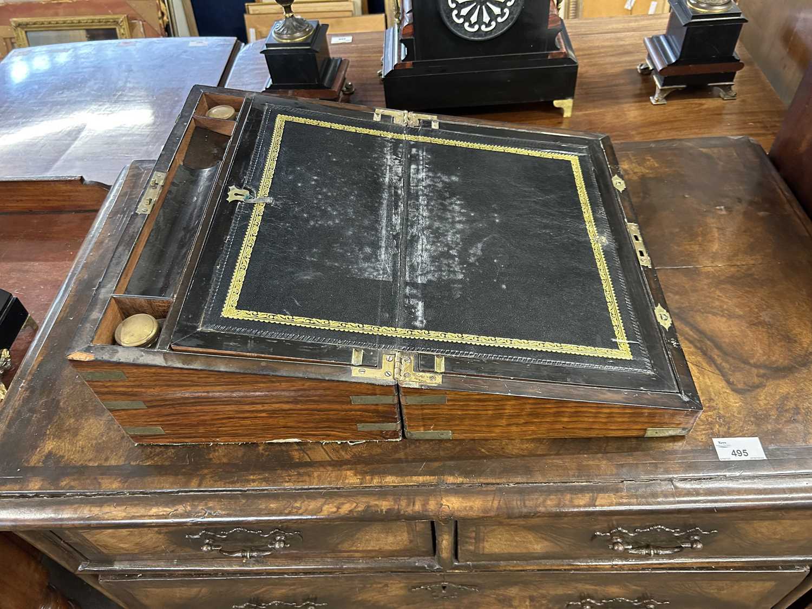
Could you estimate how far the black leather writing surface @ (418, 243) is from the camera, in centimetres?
79.4 centimetres
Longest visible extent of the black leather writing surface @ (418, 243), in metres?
0.350 metres
